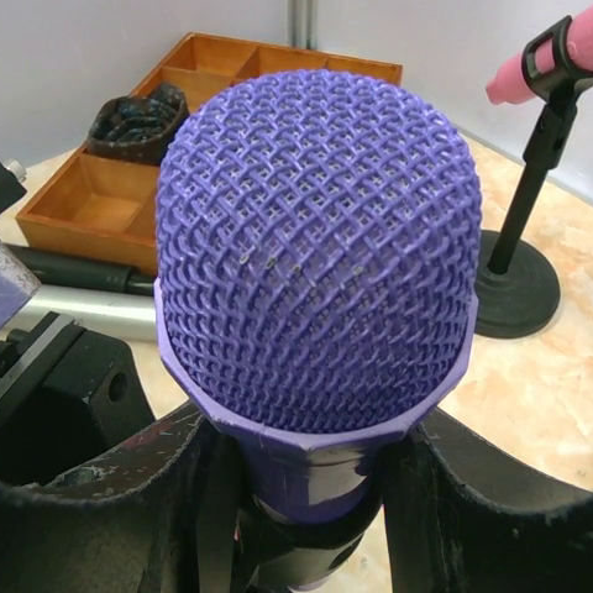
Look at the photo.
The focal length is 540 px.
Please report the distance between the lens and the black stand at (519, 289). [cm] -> 41.6 centimeters.
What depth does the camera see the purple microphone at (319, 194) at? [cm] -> 6.8 centimeters.
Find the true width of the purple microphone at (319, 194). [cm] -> 4.7 centimeters.
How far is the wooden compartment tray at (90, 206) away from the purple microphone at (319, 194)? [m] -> 0.454 meters.
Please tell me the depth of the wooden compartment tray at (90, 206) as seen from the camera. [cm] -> 46.6 centimeters.
